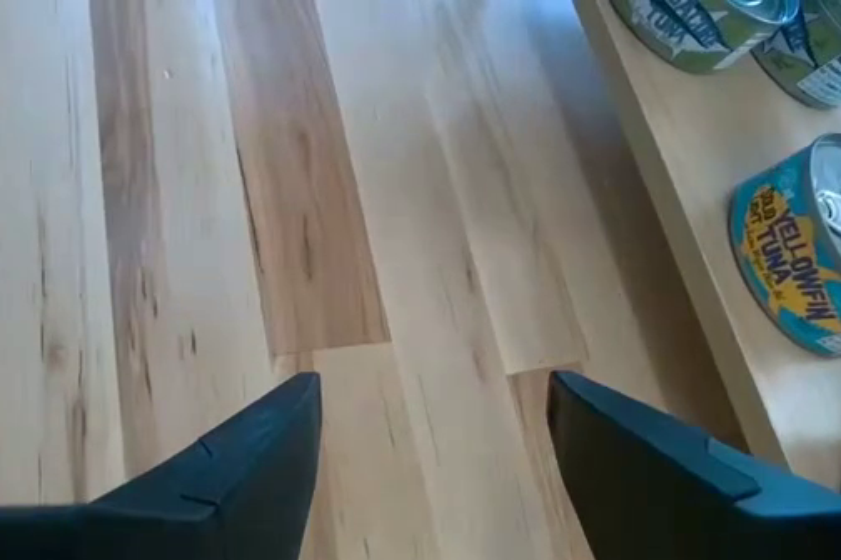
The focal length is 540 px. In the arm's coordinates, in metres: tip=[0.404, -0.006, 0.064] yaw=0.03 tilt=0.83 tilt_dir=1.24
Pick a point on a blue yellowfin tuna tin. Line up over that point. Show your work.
Blue yellowfin tuna tin: pixel (823, 210)
Spot straight below the gripper: (340, 443)
Offset right in the image ≈ 0.155 m
Offset up in the image ≈ 0.079 m
Image right, in the arm's axes = (cos(yaw), sin(yaw)) = (cos(0.03), sin(0.03)) = (1.000, 0.030)
Image up, in the arm's axes = (-sin(yaw), cos(yaw)) = (-0.030, 1.000)
Move = offset right × image right + offset up × image up = 0.155 × (1.000, 0.030) + 0.079 × (-0.030, 1.000) = (0.153, 0.084) m
Target = tip + move = (0.404, -0.006) + (0.153, 0.084) = (0.557, 0.078) m
Distance to move = √(0.153² + 0.084²) = 0.175 m
Lined up to begin with (within 0.02 m)? 0.175 ≥ 0.02, so no
